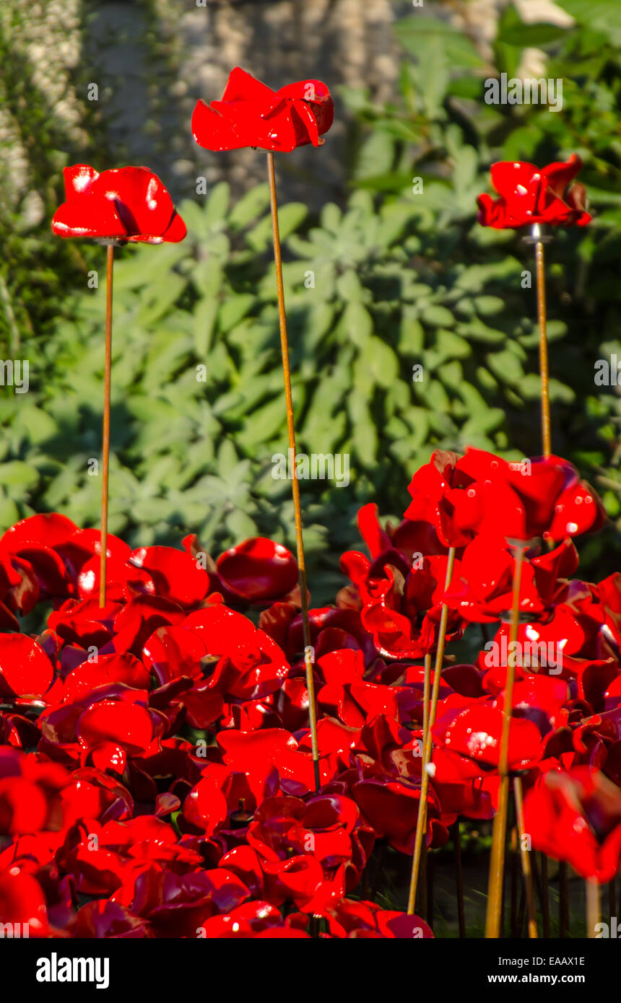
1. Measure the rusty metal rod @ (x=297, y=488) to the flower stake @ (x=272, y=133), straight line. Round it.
29 centimetres
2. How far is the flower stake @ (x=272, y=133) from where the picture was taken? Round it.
118 centimetres
